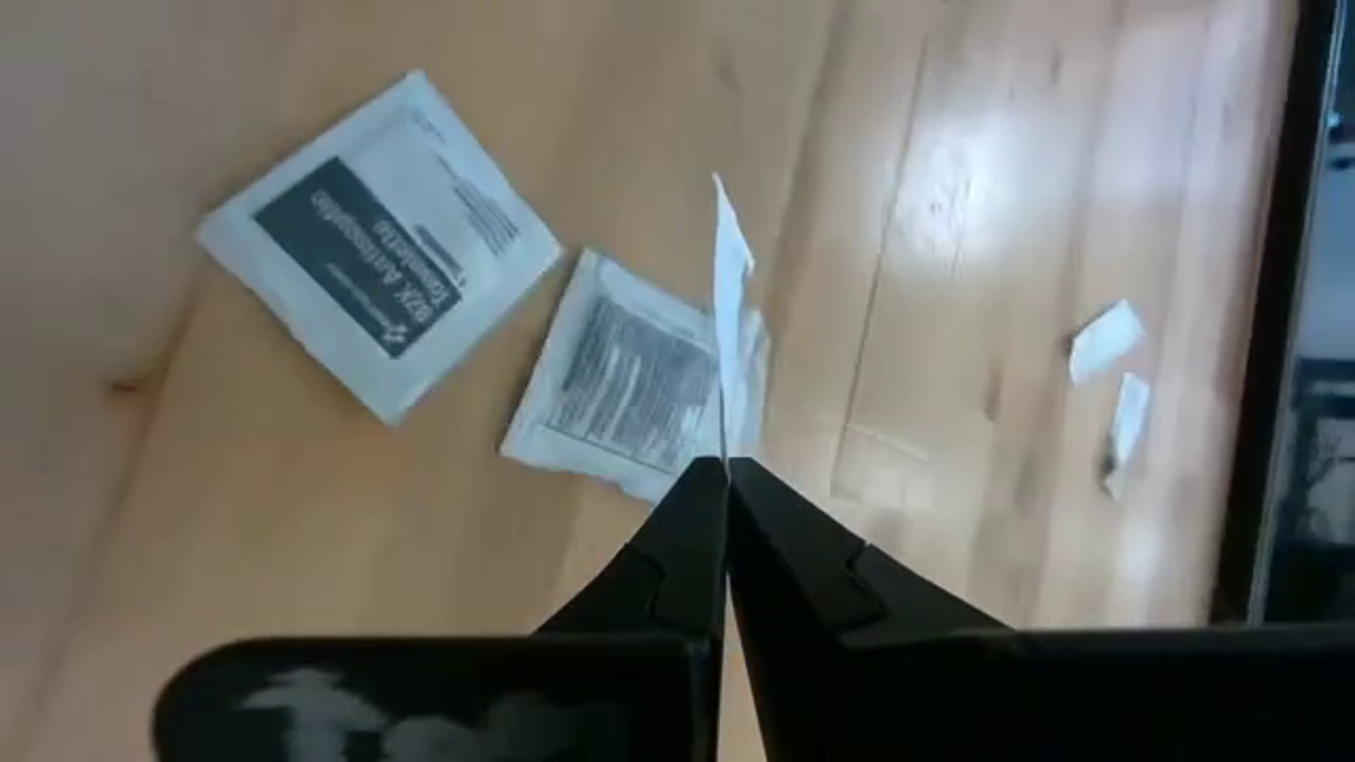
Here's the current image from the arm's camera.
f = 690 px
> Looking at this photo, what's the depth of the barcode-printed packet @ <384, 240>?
roughly 14.0 centimetres
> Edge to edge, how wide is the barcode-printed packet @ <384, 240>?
roughly 5.5 centimetres
